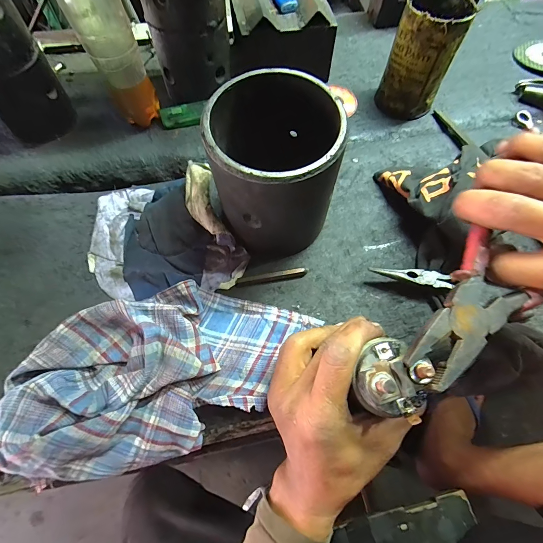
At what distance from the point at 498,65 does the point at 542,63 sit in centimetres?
7.0

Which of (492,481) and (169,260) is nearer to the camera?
(169,260)

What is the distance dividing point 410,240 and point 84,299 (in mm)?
341

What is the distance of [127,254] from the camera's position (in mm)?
331

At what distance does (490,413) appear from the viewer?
1.051 m

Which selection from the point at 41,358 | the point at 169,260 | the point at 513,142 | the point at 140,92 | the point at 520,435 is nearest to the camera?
the point at 513,142

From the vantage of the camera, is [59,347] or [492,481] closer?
[59,347]

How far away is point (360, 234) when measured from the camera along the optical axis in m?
0.343

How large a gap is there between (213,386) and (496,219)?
0.794 feet

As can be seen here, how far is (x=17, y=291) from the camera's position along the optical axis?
317 mm

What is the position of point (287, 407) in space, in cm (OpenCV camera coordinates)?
(1.1, 9.4, 21.7)

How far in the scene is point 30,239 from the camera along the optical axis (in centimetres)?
34.1

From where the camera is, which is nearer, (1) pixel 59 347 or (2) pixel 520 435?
(1) pixel 59 347

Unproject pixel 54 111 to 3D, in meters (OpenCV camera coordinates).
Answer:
(-0.255, -0.189, 0.379)

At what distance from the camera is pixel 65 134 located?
15.92 inches

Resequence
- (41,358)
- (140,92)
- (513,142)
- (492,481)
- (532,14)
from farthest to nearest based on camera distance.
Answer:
(532,14) → (492,481) → (140,92) → (41,358) → (513,142)

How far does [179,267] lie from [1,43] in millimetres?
266

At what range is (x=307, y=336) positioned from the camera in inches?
9.59

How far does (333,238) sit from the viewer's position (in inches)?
13.53

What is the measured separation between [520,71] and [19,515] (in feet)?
5.077

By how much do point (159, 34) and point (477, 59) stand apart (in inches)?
18.47

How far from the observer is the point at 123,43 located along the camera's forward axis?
32.6 cm

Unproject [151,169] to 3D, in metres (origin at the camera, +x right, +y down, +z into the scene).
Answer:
(-0.149, -0.127, 0.397)
